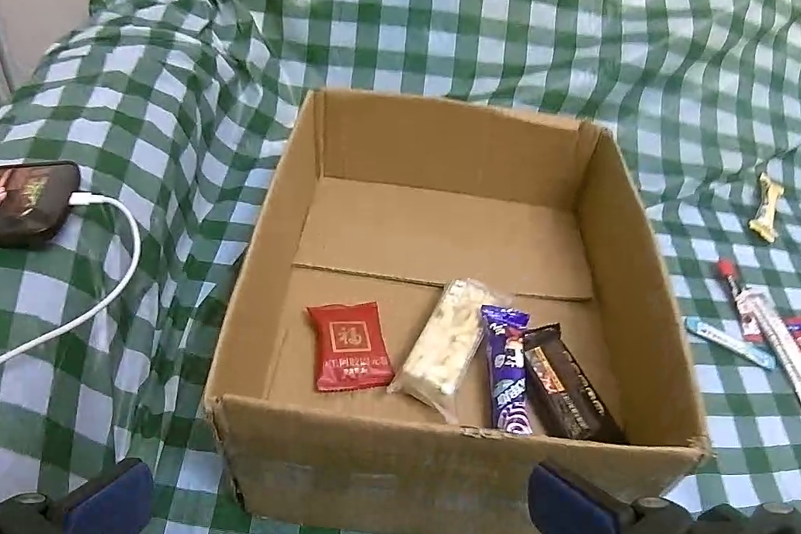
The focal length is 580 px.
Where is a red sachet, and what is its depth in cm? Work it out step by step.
Pixel: (354, 361)
Edge pixels: (317, 350), (383, 342)
Apparent size = √((383 − 317)² + (350 − 342)²) = 66 px
True size ≈ 4.9 cm
Distance = focal length × true size ÷ apparent size = 580 × 4.9 ÷ 66 = 43.1 cm
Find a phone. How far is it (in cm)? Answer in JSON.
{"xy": [18, 203], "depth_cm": 32.9}
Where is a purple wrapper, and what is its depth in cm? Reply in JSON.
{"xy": [505, 326], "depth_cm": 40.0}
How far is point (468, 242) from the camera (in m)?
0.511
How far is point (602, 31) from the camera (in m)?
0.588
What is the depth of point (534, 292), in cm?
47.4
